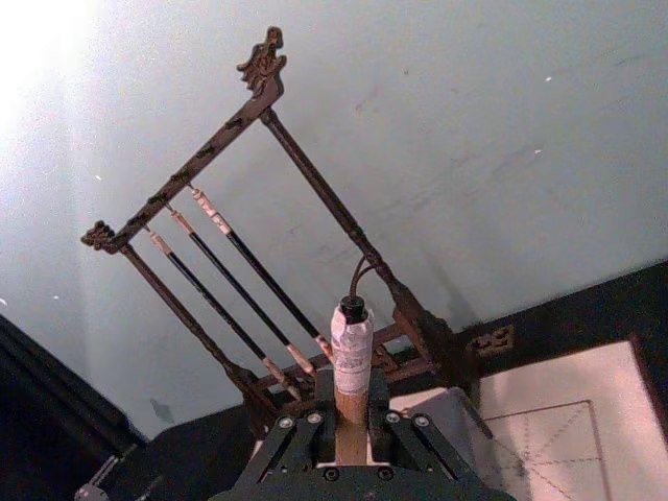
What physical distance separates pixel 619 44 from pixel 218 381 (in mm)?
738

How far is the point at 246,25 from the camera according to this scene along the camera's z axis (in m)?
0.408

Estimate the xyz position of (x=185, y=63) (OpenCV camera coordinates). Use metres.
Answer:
(-0.162, -0.208, 0.451)

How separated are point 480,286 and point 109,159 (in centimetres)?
51.5

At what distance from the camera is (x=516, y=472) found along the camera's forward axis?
30.9 centimetres

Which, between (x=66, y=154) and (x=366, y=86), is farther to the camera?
(x=66, y=154)

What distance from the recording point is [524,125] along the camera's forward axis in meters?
0.372

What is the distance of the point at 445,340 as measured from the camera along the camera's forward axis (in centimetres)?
39.0

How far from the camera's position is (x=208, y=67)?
44.5cm

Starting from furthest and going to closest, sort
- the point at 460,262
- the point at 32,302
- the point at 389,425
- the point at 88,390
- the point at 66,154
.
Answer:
1. the point at 88,390
2. the point at 32,302
3. the point at 66,154
4. the point at 460,262
5. the point at 389,425

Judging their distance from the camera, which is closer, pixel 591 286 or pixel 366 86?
pixel 366 86

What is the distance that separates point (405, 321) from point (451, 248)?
4.97 inches

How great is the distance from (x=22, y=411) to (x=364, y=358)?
1106 millimetres

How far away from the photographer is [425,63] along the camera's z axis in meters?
0.372

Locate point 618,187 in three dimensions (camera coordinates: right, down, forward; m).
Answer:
(0.262, -0.058, 0.372)

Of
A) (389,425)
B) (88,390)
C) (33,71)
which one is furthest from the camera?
(88,390)

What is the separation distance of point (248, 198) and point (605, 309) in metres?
0.406

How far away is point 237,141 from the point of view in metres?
0.482

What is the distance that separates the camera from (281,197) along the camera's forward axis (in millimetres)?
502

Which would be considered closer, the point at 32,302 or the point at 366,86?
the point at 366,86

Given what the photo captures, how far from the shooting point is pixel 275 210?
0.515 meters

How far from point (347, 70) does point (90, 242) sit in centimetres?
34.6

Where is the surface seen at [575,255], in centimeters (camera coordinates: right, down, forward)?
(24.9, 0.4, 41.7)
